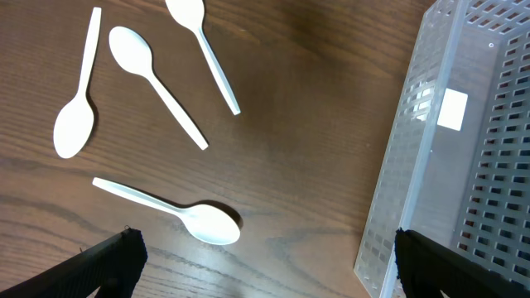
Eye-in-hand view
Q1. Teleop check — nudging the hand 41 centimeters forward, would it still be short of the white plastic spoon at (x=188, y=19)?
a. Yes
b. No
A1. b.

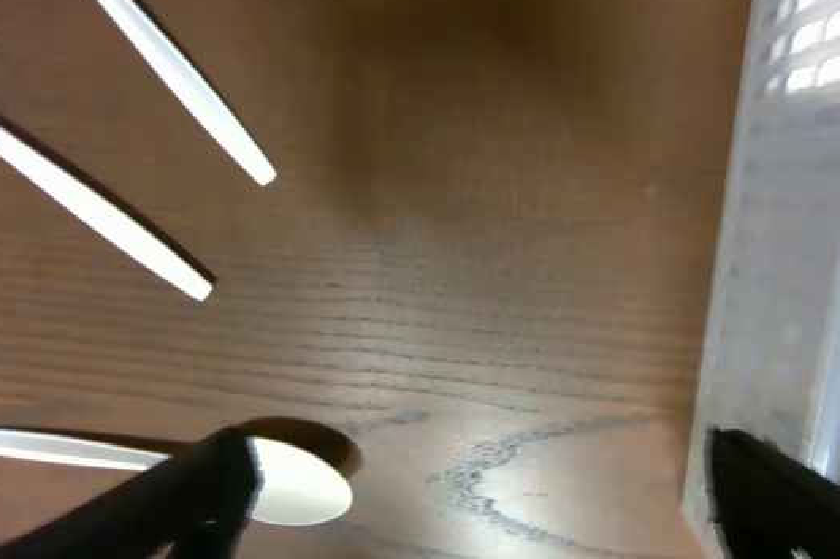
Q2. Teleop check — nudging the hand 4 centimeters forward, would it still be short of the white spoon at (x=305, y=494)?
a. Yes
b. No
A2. a.

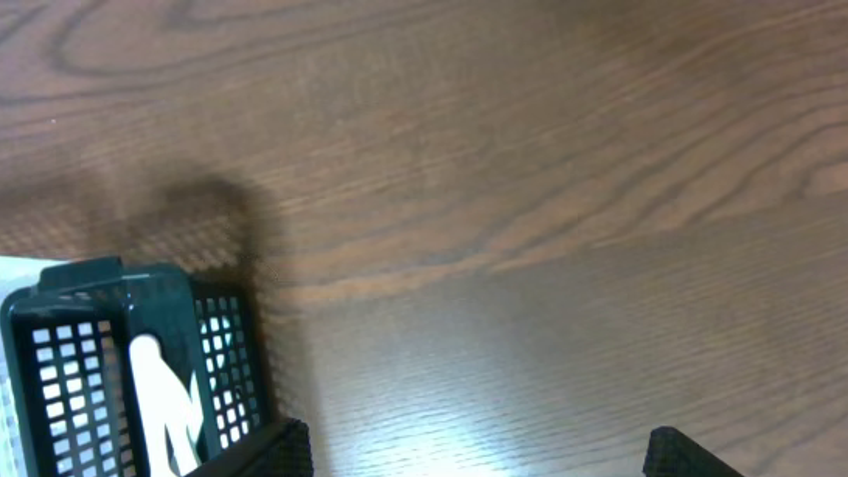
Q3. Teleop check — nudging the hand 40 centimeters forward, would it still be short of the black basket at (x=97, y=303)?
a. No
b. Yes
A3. a.

